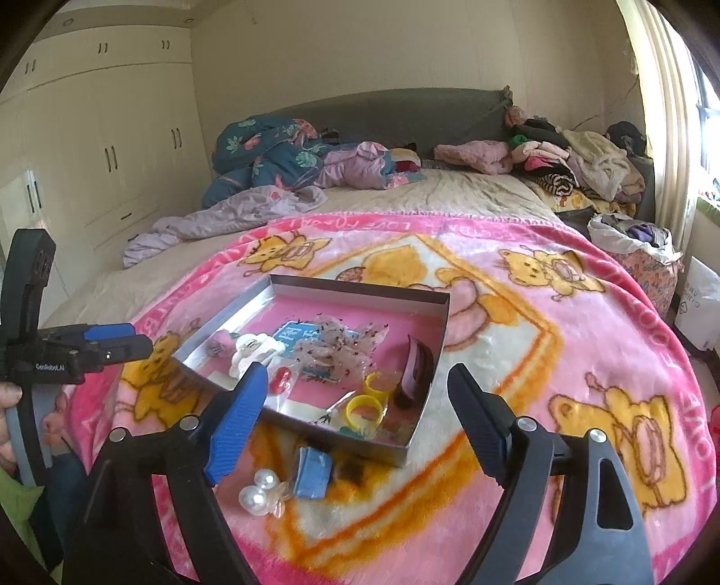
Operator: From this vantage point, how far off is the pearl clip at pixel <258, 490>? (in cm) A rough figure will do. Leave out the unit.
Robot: 18
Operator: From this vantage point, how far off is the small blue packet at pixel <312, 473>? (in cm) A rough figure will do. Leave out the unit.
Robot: 19
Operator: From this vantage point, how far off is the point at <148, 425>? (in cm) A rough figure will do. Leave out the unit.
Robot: 25
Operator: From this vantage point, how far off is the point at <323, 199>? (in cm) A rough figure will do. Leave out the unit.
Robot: 110
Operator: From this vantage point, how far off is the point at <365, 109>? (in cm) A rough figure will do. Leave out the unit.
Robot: 175
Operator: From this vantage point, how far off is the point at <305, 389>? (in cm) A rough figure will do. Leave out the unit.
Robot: 29
